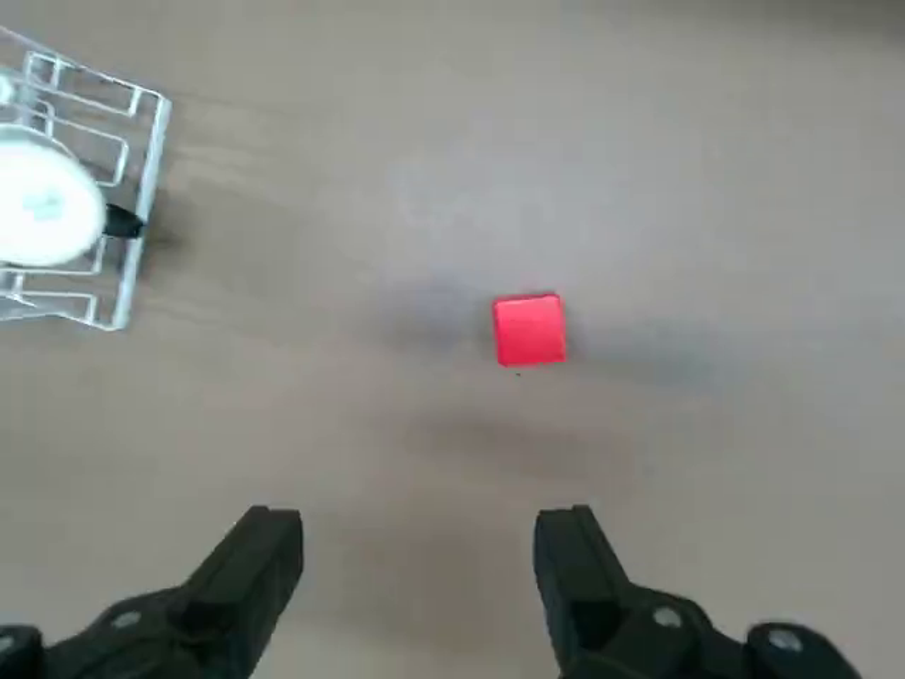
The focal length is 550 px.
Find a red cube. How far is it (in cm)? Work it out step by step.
Pixel: (529, 328)
Edge pixels: (492, 332), (564, 327)
Size in pixels = sqrt((564 - 492)**2 + (332 - 327)**2) = 72 px
True size ~ 5.1 cm
Distance = focal length * true size / size in pixels = 550 * 5.1 / 72 = 39.0 cm
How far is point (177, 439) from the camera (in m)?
0.544
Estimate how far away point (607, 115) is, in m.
0.472
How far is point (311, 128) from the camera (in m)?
0.494
